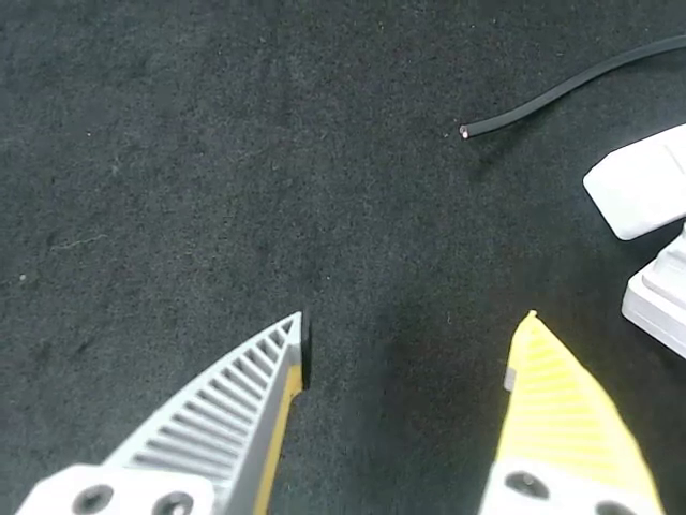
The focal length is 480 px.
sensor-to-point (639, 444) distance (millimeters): 155
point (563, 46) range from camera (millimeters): 194
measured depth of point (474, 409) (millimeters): 158
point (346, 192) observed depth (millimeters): 178
